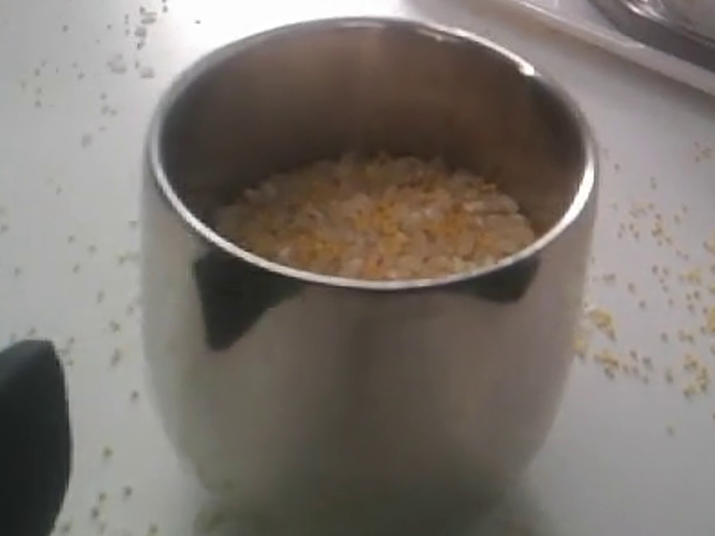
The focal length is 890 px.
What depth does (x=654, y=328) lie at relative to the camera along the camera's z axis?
21.5cm

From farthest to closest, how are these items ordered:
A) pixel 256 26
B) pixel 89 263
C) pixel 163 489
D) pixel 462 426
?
pixel 256 26 → pixel 89 263 → pixel 163 489 → pixel 462 426

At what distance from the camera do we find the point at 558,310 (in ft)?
0.451

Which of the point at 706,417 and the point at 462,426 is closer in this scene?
the point at 462,426

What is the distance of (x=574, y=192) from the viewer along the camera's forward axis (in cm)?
13.8

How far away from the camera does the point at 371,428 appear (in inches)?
5.25

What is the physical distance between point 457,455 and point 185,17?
0.727ft

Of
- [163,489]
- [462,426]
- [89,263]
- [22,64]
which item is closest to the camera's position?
[462,426]

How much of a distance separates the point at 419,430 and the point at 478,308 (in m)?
0.025

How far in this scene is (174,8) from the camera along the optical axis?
318 millimetres

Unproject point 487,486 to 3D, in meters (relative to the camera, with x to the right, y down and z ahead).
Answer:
(0.022, 0.037, 0.156)

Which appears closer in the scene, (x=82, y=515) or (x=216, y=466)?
(x=216, y=466)

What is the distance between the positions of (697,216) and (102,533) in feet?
0.559

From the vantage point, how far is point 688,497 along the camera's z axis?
0.183 metres

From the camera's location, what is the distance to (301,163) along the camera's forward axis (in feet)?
0.588

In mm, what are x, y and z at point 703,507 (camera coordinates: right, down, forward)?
(69, 48, 181)

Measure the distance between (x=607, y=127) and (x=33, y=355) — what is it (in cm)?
20.7

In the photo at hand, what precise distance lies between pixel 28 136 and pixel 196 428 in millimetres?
146

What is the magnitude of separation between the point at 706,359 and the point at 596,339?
0.026 metres

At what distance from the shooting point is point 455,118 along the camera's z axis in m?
0.169

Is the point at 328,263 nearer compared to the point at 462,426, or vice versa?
the point at 462,426

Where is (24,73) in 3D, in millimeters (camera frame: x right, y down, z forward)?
(-104, -61, 285)

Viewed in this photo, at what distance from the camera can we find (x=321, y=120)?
17.5 centimetres
